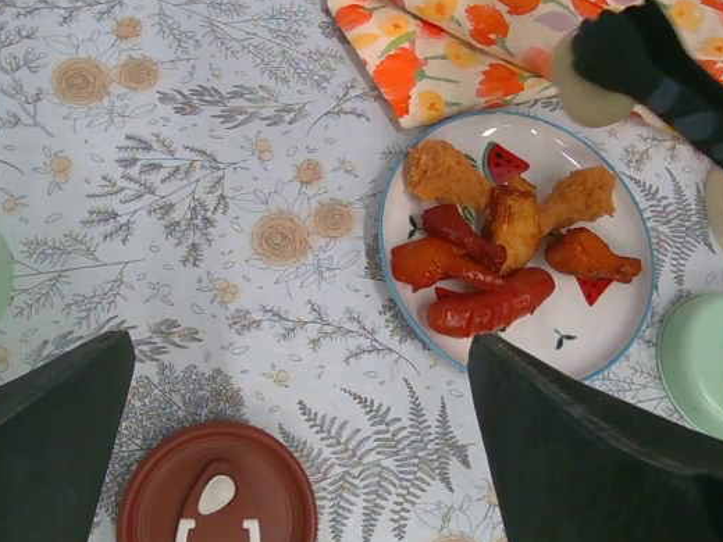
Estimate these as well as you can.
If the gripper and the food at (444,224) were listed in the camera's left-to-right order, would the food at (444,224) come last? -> yes
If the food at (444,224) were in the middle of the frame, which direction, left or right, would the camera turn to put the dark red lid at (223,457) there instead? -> left
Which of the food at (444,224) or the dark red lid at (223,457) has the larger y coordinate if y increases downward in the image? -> the dark red lid
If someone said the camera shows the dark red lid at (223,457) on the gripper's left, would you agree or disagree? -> agree
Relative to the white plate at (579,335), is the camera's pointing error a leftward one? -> yes
